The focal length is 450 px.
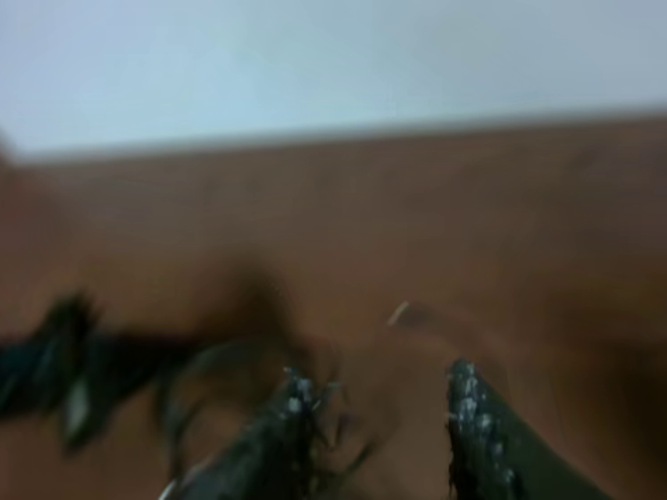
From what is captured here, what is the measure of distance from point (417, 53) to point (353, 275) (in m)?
0.287

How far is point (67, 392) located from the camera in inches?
11.93

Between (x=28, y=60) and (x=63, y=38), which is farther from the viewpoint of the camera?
(x=28, y=60)

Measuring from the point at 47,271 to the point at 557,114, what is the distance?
756 millimetres

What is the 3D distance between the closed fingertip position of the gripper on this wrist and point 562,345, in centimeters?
35.6

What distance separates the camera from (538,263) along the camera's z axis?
1.455ft

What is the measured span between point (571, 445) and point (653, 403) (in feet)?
0.242

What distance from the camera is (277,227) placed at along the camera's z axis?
60.0cm

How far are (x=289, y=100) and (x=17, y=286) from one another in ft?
1.599

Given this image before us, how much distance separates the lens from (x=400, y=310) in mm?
463

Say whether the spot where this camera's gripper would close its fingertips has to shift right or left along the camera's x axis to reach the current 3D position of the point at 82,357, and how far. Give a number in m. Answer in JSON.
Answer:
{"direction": "left", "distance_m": 0.172}

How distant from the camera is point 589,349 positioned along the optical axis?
1.236ft

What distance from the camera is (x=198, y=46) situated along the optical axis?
63.0 centimetres

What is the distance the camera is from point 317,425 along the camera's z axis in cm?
41.9

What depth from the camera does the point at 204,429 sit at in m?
0.454

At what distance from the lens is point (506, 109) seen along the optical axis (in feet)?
1.882

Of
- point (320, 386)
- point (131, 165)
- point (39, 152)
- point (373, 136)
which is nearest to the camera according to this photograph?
point (320, 386)

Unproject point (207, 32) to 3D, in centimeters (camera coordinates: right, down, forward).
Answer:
(-16.5, -28.9, 60.9)

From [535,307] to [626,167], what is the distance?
210 mm

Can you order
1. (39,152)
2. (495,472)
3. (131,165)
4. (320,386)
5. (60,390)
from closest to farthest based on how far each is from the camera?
(495,472)
(60,390)
(320,386)
(131,165)
(39,152)

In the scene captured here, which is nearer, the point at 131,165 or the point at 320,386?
the point at 320,386

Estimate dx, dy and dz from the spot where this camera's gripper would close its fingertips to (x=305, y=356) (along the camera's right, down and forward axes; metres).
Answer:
(-0.035, 0.075, 0.373)

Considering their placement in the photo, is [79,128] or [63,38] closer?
[63,38]

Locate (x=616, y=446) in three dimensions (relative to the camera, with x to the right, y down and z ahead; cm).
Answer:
(21.7, 15.1, 32.8)

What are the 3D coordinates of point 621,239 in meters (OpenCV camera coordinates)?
(0.290, -0.010, 0.429)

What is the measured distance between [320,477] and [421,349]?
0.474 ft

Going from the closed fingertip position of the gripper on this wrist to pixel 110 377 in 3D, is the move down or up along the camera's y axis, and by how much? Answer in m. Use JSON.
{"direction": "down", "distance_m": 0.051}
